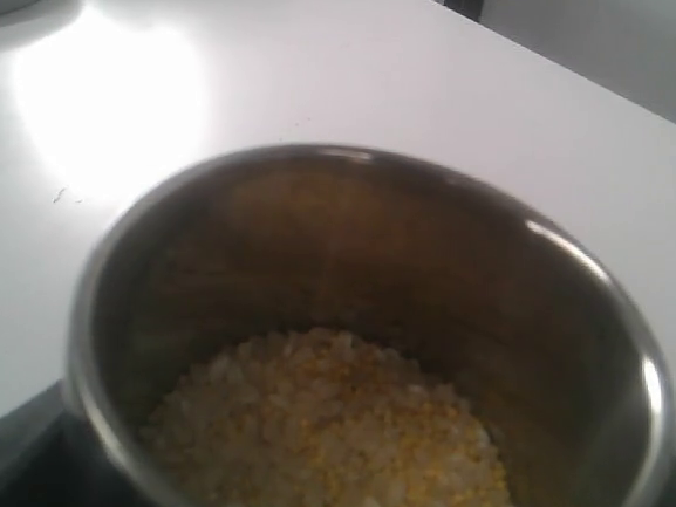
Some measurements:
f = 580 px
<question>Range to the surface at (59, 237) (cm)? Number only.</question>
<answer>36.7</answer>
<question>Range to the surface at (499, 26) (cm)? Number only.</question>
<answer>114.9</answer>
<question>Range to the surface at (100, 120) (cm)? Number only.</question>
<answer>47.1</answer>
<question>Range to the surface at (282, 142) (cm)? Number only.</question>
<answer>45.5</answer>
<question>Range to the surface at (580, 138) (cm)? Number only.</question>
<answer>46.4</answer>
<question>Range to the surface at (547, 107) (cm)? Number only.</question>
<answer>49.7</answer>
